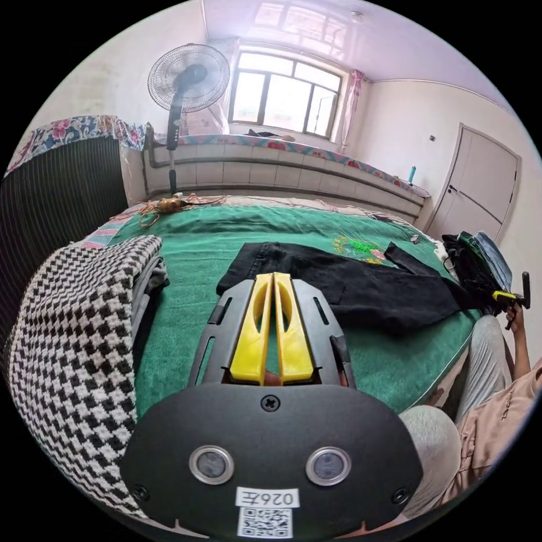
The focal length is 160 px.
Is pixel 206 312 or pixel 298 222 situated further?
pixel 298 222

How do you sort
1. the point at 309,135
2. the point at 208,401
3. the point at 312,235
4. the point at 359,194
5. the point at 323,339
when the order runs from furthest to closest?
the point at 309,135, the point at 359,194, the point at 312,235, the point at 323,339, the point at 208,401

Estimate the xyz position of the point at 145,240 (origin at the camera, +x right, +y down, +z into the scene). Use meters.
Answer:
(-0.269, -0.068, 0.289)

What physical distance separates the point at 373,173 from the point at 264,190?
122.9 cm

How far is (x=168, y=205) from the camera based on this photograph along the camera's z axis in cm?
51.2

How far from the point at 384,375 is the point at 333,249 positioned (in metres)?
0.390

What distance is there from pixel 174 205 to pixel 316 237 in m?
0.538

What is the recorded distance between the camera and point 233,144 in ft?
3.419

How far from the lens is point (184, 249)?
41.2 cm

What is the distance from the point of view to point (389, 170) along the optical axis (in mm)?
2236

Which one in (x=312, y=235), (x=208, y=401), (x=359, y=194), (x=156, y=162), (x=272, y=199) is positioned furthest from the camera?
(x=359, y=194)

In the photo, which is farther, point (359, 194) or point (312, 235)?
point (359, 194)

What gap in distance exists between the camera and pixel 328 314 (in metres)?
0.085

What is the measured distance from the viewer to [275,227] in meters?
0.557

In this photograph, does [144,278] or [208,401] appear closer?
[208,401]

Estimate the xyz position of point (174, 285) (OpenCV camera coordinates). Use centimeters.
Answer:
(-20.7, 3.0, 31.4)

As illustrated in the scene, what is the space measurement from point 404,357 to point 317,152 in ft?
5.148

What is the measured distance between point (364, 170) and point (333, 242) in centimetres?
147.7

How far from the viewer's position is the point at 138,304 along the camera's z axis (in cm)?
20.3

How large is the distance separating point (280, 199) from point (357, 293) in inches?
26.63

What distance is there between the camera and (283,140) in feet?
3.880

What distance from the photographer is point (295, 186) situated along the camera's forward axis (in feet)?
4.566

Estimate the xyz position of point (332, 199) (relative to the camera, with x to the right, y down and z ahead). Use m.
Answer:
(0.633, -0.752, 1.547)
